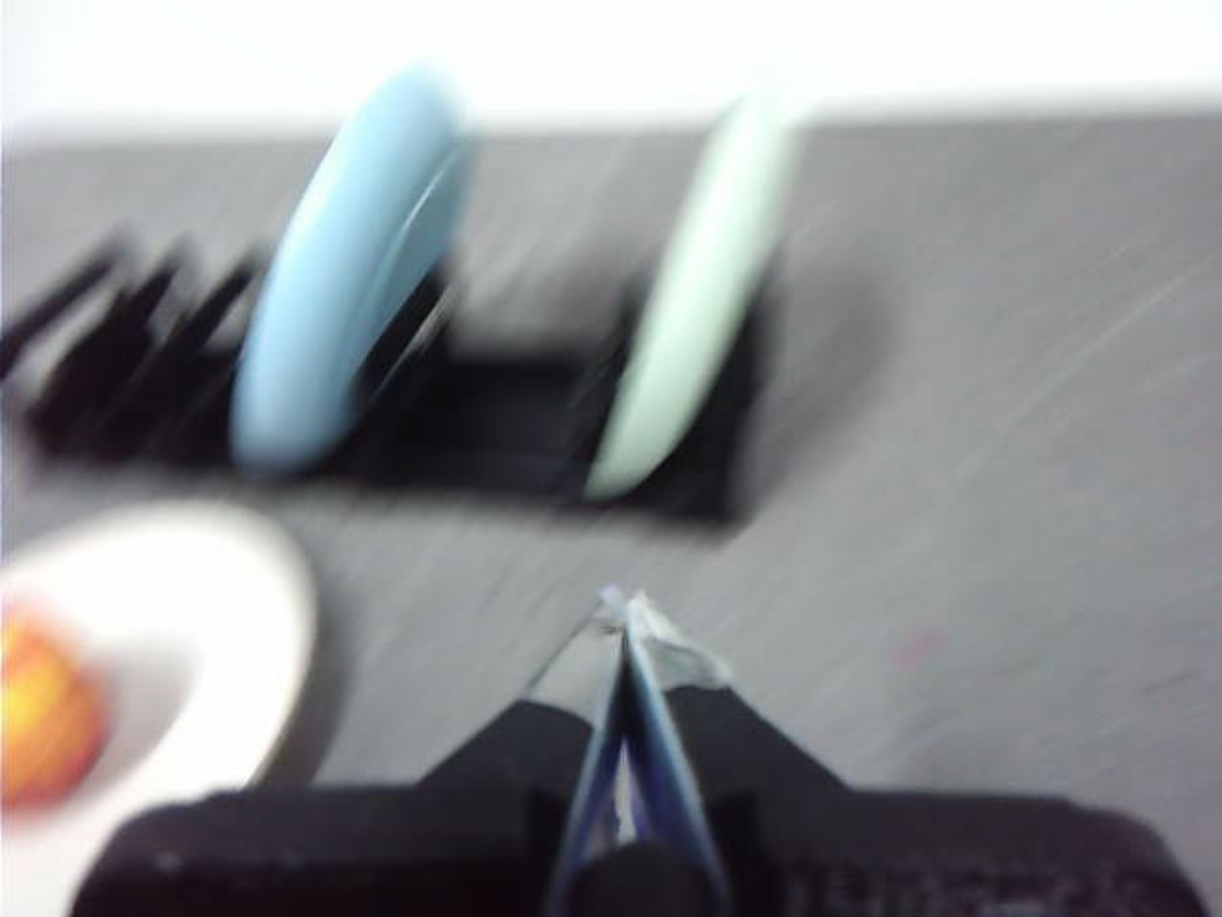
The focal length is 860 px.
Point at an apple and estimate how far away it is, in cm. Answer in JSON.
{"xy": [44, 713], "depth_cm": 30.4}
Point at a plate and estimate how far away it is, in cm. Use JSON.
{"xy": [191, 612], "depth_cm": 38.7}
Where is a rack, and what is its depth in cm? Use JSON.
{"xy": [478, 421], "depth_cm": 47.1}
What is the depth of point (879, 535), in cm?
38.6
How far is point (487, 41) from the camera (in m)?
0.763
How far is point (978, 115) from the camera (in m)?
0.673
